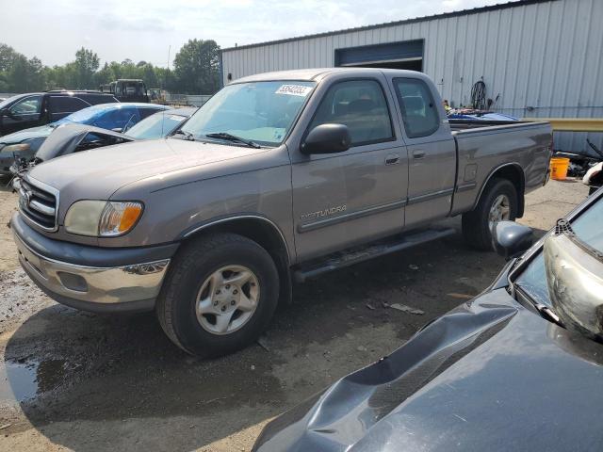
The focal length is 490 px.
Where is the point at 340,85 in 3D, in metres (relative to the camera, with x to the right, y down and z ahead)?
(0.33, -1.17, 4.04)

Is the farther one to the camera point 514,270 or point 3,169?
point 3,169

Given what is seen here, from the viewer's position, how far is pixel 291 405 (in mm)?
2967

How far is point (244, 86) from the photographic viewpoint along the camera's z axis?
14.7 ft

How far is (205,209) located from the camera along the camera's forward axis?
3.14 m

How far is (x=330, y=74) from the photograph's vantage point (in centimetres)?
403

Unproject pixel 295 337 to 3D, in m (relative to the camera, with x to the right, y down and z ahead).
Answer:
(-0.05, 0.86, 3.77)

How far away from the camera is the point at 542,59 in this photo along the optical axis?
13227mm

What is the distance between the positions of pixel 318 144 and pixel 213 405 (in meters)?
1.88

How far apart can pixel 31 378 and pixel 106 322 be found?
788 millimetres

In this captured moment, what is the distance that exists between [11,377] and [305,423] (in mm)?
2613

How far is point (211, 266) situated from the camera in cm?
318

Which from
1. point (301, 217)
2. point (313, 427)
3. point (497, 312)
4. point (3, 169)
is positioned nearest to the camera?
point (313, 427)

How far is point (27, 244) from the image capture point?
10.8 feet

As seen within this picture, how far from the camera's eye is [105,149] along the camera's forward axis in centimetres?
404

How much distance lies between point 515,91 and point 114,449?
14.3m

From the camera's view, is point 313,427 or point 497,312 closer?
point 313,427

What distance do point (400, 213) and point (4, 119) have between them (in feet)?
36.6

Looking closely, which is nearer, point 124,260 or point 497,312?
point 497,312

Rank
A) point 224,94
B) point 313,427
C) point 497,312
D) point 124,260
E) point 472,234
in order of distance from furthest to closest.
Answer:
point 472,234 > point 224,94 > point 124,260 > point 497,312 > point 313,427

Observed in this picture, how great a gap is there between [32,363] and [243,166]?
6.65ft

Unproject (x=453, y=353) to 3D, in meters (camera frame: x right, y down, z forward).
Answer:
(0.54, 0.46, 1.74)

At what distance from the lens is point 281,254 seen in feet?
12.0
